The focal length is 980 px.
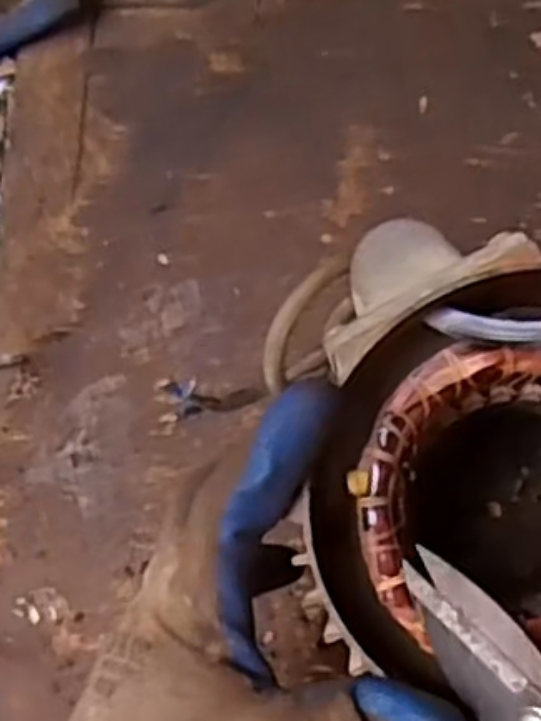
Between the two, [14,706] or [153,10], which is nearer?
[14,706]

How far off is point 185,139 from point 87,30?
7.7cm

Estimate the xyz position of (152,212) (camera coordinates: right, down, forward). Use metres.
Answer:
(-0.061, -0.074, 0.510)

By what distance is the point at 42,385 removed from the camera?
49.9 cm

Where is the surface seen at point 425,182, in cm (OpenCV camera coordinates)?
(7.5, -8.6, 50.2)

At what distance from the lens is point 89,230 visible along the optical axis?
20.05 inches

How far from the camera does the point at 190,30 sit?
0.52m

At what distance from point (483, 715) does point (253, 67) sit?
1.136ft

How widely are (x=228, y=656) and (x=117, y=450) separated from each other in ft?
0.67

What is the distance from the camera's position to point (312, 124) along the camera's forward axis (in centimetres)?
51.1

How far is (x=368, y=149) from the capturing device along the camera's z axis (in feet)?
1.66

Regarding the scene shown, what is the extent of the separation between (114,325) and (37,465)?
82 millimetres

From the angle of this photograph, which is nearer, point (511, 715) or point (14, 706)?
point (511, 715)

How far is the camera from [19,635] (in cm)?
48.3

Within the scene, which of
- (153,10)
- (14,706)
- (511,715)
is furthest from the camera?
(153,10)

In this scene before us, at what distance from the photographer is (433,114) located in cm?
50.7

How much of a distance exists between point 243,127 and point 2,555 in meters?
0.25

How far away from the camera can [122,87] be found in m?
0.52

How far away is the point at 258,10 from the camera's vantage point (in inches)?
20.51

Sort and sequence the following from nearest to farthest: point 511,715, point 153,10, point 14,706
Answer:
point 511,715
point 14,706
point 153,10

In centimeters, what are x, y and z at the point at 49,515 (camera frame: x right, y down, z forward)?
(-11.4, 8.0, 49.3)

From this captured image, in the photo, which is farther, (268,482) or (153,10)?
(153,10)

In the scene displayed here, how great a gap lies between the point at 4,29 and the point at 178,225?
13.2 centimetres
